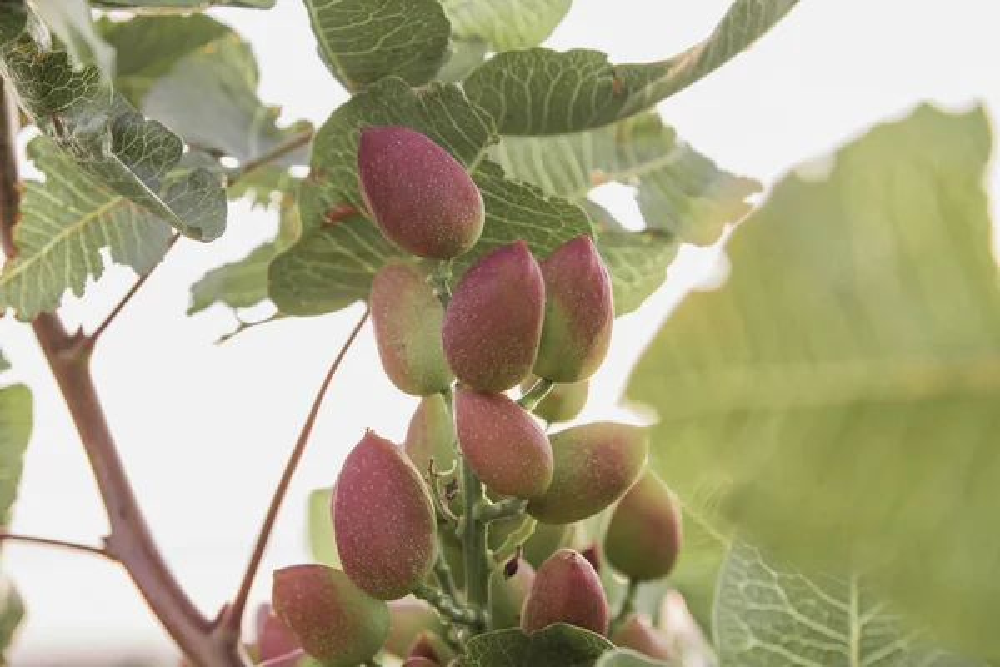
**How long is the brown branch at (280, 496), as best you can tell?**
5.5 centimeters

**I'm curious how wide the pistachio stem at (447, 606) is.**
0.2 centimeters

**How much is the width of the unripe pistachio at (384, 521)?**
1.3 centimeters

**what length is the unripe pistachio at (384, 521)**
2.2 centimeters

